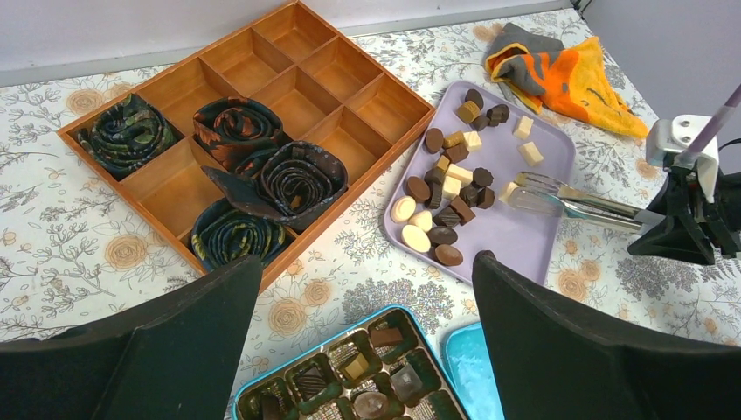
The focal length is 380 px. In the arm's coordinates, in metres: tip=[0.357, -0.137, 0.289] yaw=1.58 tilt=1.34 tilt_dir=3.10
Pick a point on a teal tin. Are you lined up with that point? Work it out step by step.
Teal tin: pixel (356, 367)
Going straight down, the gripper lands at: (312, 348)
Gap right in the image ≈ 0.042 m
Gap up in the image ≈ -0.020 m
Image right, in the arm's axes = (cos(yaw), sin(yaw)) = (cos(1.58), sin(1.58)) = (-0.009, 1.000)
Image up, in the arm's axes = (-sin(yaw), cos(yaw)) = (-1.000, -0.009)
Move = gap right · image right + gap up · image up = 0.042 · (-0.009, 1.000) + (-0.020) · (-1.000, -0.009) = (0.020, 0.042) m
Target = tip + move = (0.357, -0.137) + (0.020, 0.042) = (0.377, -0.095) m
Distance to move = √(0.020² + 0.042²) = 0.047 m
Lined up (within 0.02 m)? 0.047 ≥ 0.02, so no
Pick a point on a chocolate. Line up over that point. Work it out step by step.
Chocolate: pixel (448, 255)
Going straight down, the gripper lands at: (312, 348)
Gap right in the image ≈ 0.151 m
Gap up in the image ≈ 0.105 m
Image right, in the arm's axes = (cos(yaw), sin(yaw)) = (cos(1.58), sin(1.58)) = (-0.009, 1.000)
Image up, in the arm's axes = (-sin(yaw), cos(yaw)) = (-1.000, -0.009)
Move = gap right · image right + gap up · image up = 0.151 · (-0.009, 1.000) + 0.105 · (-1.000, -0.009) = (-0.106, 0.150) m
Target = tip + move = (0.357, -0.137) + (-0.106, 0.150) = (0.251, 0.013) m
Distance to move = √((-0.106)² + 0.150²) = 0.184 m
Lined up to begin with (within 0.02 m)? 0.184 ≥ 0.02, so no
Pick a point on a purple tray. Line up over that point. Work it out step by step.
Purple tray: pixel (513, 232)
Going straight down, the gripper lands at: (312, 348)
Gap right in the image ≈ 0.255 m
Gap up in the image ≈ 0.152 m
Image right, in the arm's axes = (cos(yaw), sin(yaw)) = (cos(1.58), sin(1.58)) = (-0.009, 1.000)
Image up, in the arm's axes = (-sin(yaw), cos(yaw)) = (-1.000, -0.009)
Move = gap right · image right + gap up · image up = 0.255 · (-0.009, 1.000) + 0.152 · (-1.000, -0.009) = (-0.154, 0.254) m
Target = tip + move = (0.357, -0.137) + (-0.154, 0.254) = (0.203, 0.117) m
Distance to move = √((-0.154)² + 0.254²) = 0.297 m
Lined up to begin with (within 0.02 m)? 0.297 ≥ 0.02, so no
